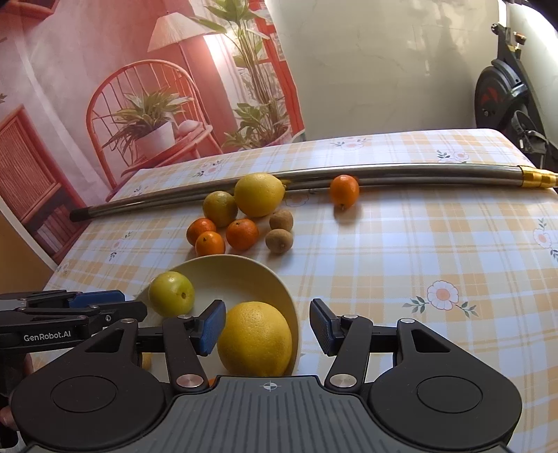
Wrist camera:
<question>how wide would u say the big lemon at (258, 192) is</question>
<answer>The big lemon at (258, 192) is approximately 61mm in width.</answer>
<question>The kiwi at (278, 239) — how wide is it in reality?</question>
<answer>The kiwi at (278, 239) is roughly 30mm across.</answer>
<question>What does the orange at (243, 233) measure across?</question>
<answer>The true width of the orange at (243, 233) is 37mm.</answer>
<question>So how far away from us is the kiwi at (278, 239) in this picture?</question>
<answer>Along the camera's viewing axis, the kiwi at (278, 239) is 276mm out.</answer>
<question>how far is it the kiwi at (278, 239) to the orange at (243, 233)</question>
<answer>The distance separating the kiwi at (278, 239) and the orange at (243, 233) is roughly 43mm.</answer>
